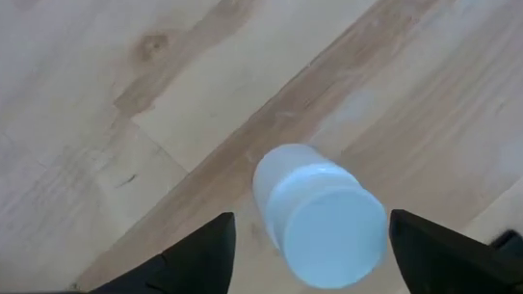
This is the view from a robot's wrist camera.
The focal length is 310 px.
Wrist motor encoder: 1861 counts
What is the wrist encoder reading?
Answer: 1861 counts.
What is the fingertip distance to the spot at column 320, row 216?
Answer: Close to 1.3cm.
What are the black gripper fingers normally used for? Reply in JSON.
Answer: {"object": "gripper fingers", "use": "grasping and holding objects"}
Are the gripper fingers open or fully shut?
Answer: Open.
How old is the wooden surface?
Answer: Can't tell from the photo.
